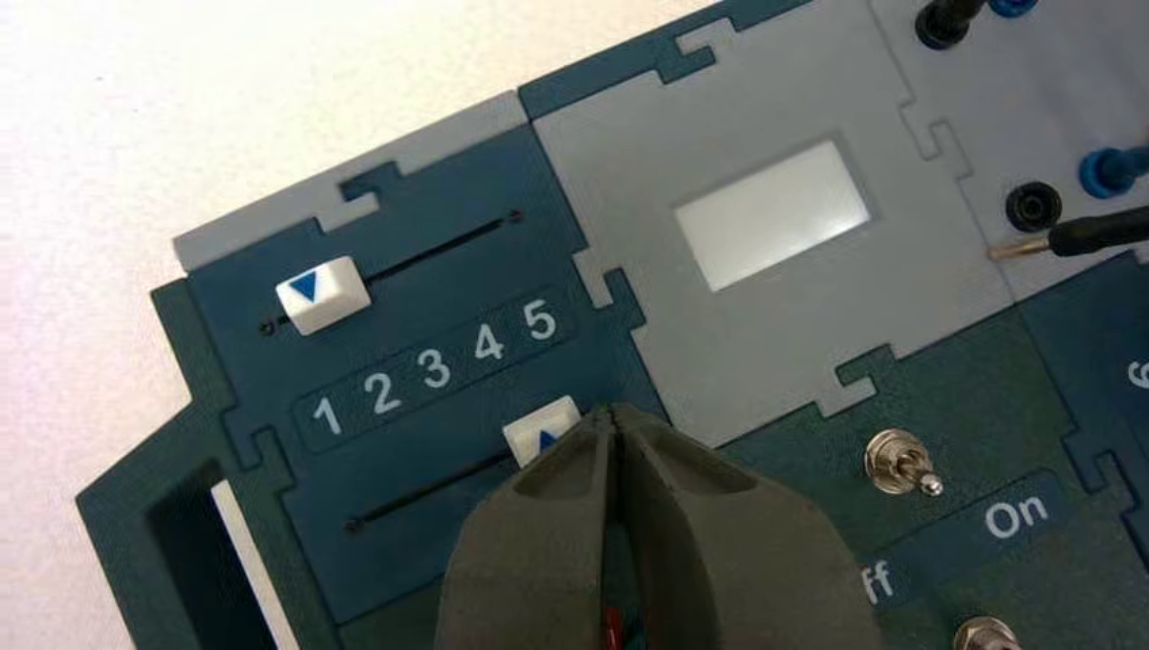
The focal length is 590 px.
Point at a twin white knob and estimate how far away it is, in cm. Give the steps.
Location: (323, 293)
Opposite edges: (286, 312), (360, 278)
Size in the image = √((360 − 286)² + (312 − 278)²) = 81 px
Actual size ≈ 1.9 cm
Distance = focal length × actual size ÷ size in the image = 590 × 1.9 ÷ 81 = 13.8 cm
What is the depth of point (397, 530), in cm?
14.8
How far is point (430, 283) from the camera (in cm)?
15.2
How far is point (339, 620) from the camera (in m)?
0.146
